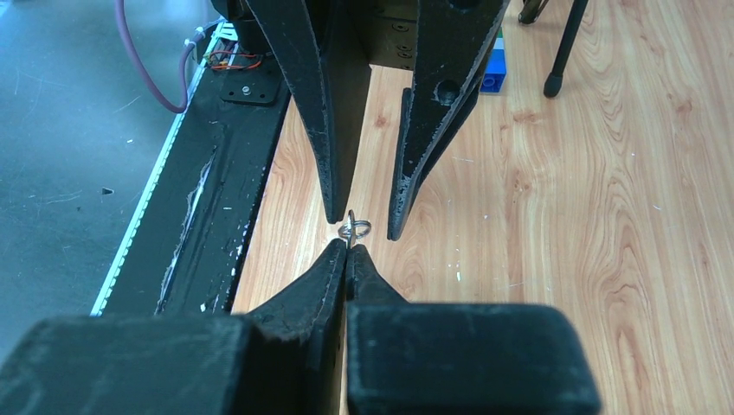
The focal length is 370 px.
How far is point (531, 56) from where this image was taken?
1.546ft

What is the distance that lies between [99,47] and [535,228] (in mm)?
610

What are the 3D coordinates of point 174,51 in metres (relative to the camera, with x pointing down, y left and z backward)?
(-0.210, 0.258, -0.502)

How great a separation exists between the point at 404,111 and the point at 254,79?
15.41 inches

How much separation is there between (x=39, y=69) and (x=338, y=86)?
1.907 feet

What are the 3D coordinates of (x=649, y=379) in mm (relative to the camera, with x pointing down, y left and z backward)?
(148, -243, -311)

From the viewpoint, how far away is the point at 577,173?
39.8 centimetres

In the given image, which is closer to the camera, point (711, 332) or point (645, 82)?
point (711, 332)

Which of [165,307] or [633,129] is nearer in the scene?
[165,307]

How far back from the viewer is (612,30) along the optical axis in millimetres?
483

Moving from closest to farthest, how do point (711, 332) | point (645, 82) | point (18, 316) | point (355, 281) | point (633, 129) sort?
point (355, 281) → point (711, 332) → point (18, 316) → point (633, 129) → point (645, 82)

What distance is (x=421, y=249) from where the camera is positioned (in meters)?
0.370

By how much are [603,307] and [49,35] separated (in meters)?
0.774

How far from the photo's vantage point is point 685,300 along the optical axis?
0.337 metres

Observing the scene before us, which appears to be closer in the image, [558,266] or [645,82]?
[558,266]

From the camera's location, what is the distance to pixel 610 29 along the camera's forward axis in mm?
484

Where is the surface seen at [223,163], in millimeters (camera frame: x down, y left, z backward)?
(-47, 159, -422)

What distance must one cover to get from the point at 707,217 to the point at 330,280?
1.459 ft

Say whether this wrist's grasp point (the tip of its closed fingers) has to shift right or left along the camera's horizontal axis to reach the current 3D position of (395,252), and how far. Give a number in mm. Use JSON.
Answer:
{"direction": "right", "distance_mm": 38}

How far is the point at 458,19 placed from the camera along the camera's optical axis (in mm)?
92

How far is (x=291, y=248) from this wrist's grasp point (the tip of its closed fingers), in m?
0.239

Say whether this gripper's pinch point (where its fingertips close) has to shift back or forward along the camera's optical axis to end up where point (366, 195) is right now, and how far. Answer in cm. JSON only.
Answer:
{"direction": "forward", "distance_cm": 25.0}

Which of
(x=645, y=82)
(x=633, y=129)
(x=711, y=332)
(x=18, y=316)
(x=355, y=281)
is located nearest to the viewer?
(x=355, y=281)

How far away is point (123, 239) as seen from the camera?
387 millimetres

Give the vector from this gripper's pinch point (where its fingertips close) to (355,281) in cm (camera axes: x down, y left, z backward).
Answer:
(0.2, -0.4, 4.9)

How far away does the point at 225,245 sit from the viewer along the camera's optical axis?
0.382m

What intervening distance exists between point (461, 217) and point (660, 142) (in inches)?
9.66
